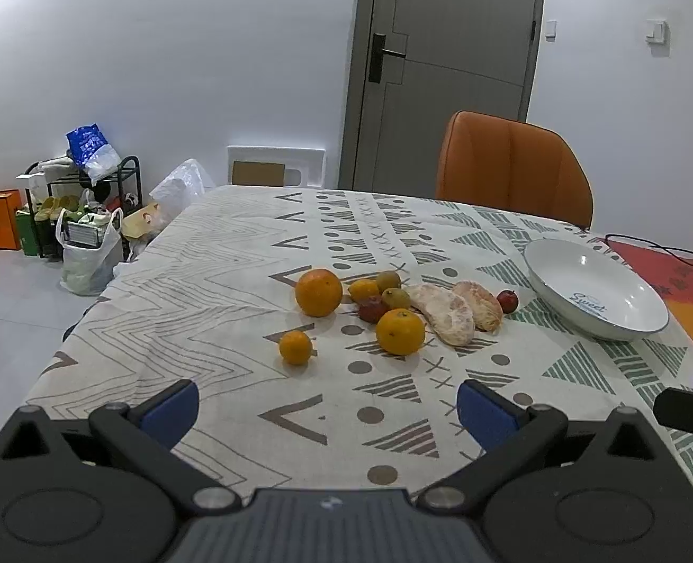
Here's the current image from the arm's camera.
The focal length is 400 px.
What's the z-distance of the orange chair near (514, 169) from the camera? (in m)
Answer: 0.931 m
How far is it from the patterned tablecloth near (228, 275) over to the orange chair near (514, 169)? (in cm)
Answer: 83.1 cm
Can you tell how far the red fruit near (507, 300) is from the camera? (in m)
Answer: 0.383 m
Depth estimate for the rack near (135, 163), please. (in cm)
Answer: 167.4 cm
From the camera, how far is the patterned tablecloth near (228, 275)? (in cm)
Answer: 38.2 cm
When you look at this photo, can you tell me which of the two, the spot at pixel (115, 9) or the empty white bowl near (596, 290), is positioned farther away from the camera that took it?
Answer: the spot at pixel (115, 9)
